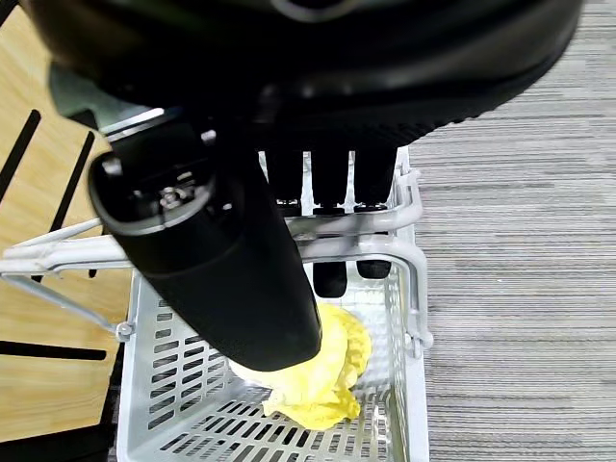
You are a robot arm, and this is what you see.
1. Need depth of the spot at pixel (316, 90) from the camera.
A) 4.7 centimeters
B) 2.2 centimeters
A
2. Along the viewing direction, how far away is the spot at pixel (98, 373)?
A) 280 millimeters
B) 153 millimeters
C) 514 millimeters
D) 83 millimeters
C
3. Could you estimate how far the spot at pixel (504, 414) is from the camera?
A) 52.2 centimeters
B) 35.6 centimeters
A
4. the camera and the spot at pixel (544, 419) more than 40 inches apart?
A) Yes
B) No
B
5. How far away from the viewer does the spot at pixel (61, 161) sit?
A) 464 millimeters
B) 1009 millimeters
A
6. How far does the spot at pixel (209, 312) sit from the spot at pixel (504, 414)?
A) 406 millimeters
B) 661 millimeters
B
